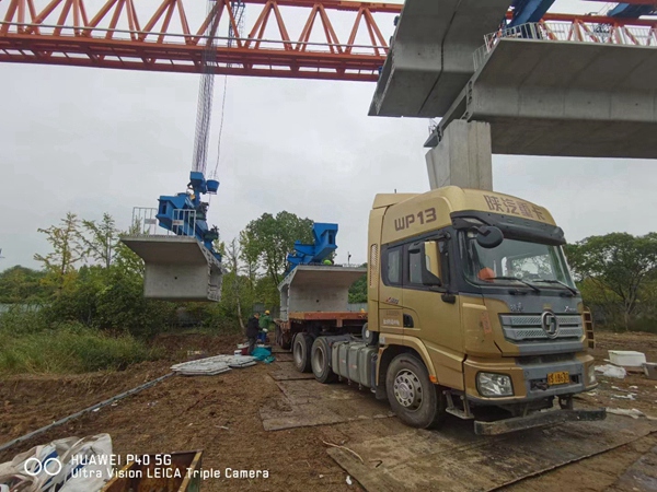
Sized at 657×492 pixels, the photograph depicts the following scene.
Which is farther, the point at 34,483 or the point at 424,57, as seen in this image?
the point at 424,57

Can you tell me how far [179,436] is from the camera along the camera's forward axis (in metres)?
4.33

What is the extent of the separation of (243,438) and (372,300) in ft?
8.76

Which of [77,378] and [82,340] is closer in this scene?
[77,378]

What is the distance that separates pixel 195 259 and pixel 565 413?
35.8ft

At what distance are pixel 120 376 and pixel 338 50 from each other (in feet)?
44.6

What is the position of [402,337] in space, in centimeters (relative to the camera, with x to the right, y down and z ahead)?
(101, 124, 484)

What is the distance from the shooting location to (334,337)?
7.63 meters

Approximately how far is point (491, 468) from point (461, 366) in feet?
3.26

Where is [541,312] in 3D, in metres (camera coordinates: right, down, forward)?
(2.38, 0.74, 3.97)

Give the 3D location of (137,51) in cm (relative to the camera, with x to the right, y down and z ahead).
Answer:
(-739, -752, 1375)

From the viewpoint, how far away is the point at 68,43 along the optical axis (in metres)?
13.4

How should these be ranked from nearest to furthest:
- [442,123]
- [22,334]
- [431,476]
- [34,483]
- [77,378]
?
[34,483], [431,476], [77,378], [442,123], [22,334]

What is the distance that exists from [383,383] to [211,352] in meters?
9.58

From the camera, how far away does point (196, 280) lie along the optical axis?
1250cm

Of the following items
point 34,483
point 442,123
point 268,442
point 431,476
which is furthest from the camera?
point 442,123

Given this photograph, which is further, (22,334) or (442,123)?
(22,334)

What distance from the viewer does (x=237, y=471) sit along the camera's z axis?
137 inches

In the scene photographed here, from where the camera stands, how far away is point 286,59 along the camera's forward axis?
14367 millimetres

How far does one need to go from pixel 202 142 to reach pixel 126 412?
1256 cm

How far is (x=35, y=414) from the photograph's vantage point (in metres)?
5.43

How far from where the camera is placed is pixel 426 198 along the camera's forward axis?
4840 mm

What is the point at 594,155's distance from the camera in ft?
36.3
